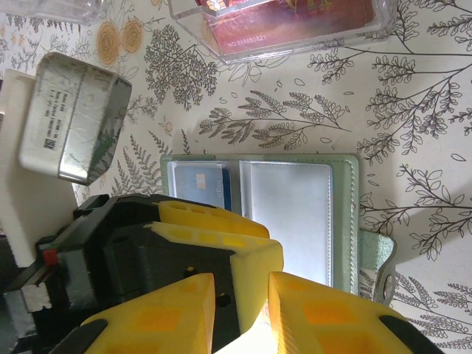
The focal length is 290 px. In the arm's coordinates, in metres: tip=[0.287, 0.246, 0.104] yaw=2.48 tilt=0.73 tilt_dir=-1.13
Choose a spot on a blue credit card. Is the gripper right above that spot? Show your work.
Blue credit card: pixel (202, 184)
Going straight down, the gripper lands at: (334, 224)
Gap right in the picture ≈ -0.096 m
Gap up in the picture ≈ 0.015 m
Picture right, in the arm's axes = (cos(yaw), sin(yaw)) = (cos(2.48), sin(2.48)) = (-0.789, 0.614)
Picture up, in the arm's axes = (-sin(yaw), cos(yaw)) = (-0.614, -0.789)
Move = gap right × picture right + gap up × picture up = -0.096 × (-0.789, 0.614) + 0.015 × (-0.614, -0.789) = (0.067, -0.071) m
Goal = tip + move = (0.287, 0.246) + (0.067, -0.071) = (0.354, 0.175) m
Distance to move = √(0.067² + (-0.071)²) = 0.098 m
Lined up (within 0.02 m)? 0.098 ≥ 0.02, so no
